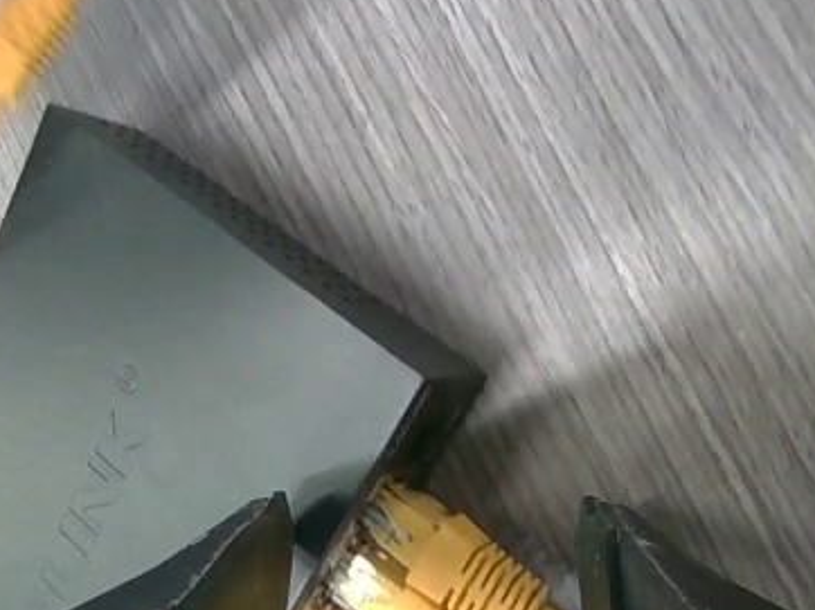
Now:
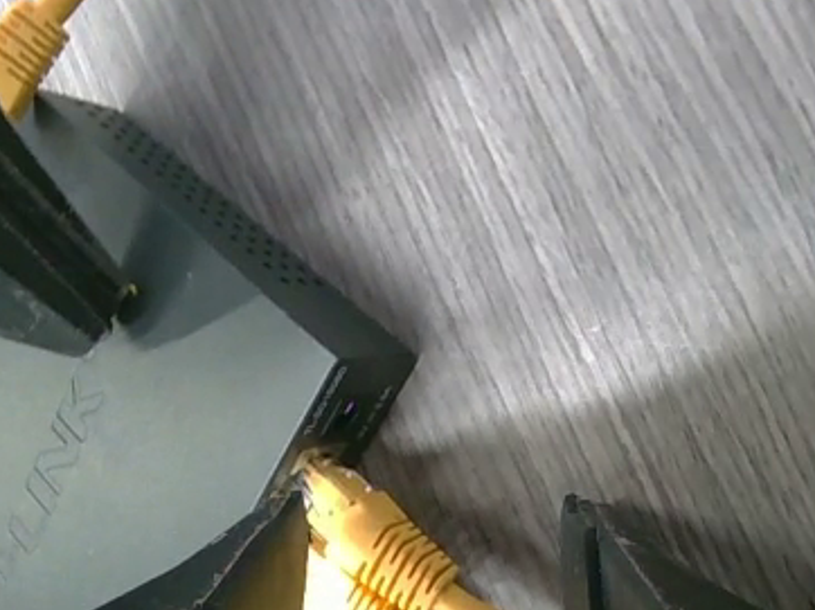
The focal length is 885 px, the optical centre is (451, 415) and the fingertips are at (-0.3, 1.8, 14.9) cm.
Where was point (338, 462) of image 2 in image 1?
[410, 486]
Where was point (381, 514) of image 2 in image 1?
[468, 538]
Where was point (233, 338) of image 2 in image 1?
[299, 360]
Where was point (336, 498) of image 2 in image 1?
[417, 523]
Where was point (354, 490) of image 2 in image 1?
[435, 515]
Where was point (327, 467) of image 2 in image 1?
[402, 491]
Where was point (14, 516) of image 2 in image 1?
[45, 561]
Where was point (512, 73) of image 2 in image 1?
[582, 80]
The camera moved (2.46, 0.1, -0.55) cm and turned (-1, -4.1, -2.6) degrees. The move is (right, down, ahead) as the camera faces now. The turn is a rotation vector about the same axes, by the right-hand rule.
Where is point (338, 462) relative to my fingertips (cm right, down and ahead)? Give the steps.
Match in image 1: (410, 486)
Lens distortion: small
Corrected for the turn = (410, 486) rotated by (1, 4.1, 2.6) degrees = (471, 470)
Parallax in x = 471 - 338 = 133 px
Pixels from centre = 471 - 451 = 20 px
Depth = (focal length * move right - pixels from centre * move ahead) / parallax = (885 * 2.46 - 20 * (-0.55)) / 133 = (2177.1 - (-11)) / 133 = 2188.1 / 133 = 16.5 cm
Right of the camera = (x - centre x) * depth / focal length = (338 - 451) * 16.5 / 885 = -2.1 cm
Down from the camera = (y - centre y) * depth / focal length = (462 - 415) * 16.5 / 885 = 0.9 cm
From the fingertips = (right, down, depth) - fingertips = (-2.1, 0.9, 16.5) - (-0.3, 1.8, 14.9) = (-1.8, -0.9, 1.6) cm
Is that point where the fingertips would close? no
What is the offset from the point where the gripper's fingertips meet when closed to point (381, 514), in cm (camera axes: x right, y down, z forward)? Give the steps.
Match in image 1: (468, 538)
Lens distortion: small
Corrected for the turn = (468, 538) rotated by (1, 4.1, 2.6) degrees = (526, 525)
Parallax in x = 526 - 381 = 145 px
Pixels from centre = 526 - 451 = 75 px
Depth = (focal length * move right - pixels from centre * move ahead) / parallax = (885 * 2.46 - 75 * (-0.55)) / 145 = (2177.1 - (-41.25)) / 145 = 2218.35 / 145 = 15.3 cm
Right of the camera = (x - centre x) * depth / focal length = (381 - 451) * 15.3 / 885 = -1.2 cm
Down from the camera = (y - centre y) * depth / focal length = (514 - 415) * 15.3 / 885 = 1.7 cm
From the fingertips = (right, down, depth) - fingertips = (-1.2, 1.7, 15.3) - (-0.3, 1.8, 14.9) = (-0.9, -0.1, 0.4) cm
Is that point where the fingertips would close? yes
